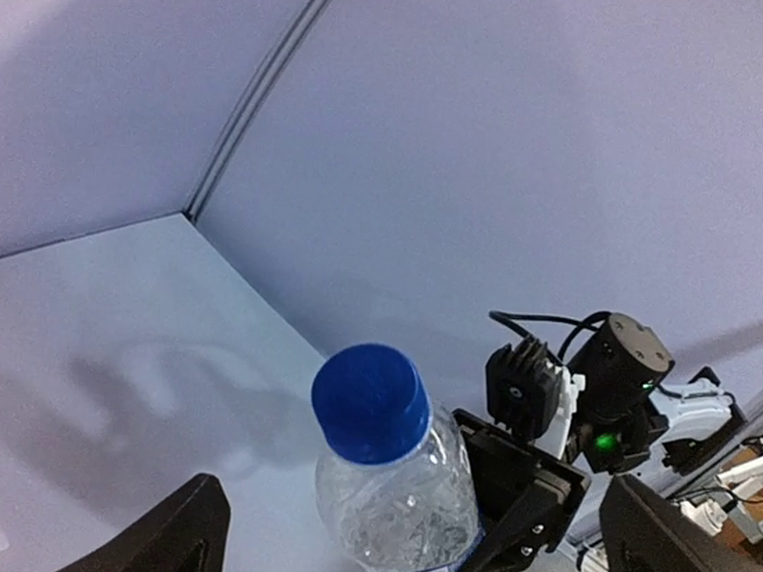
Prompt: Please determine how far apart the blue cap at pixel <367, 392> and the bottle at pixel <395, 486> are. [centimeters]
Response: About 3.6 cm

Prompt: i wonder if the blue cap is wider than 4.2 cm
(Y/N)
Response: N

Prompt: What is the depth value of the bottle in centimeters?
Response: About 13.2 cm

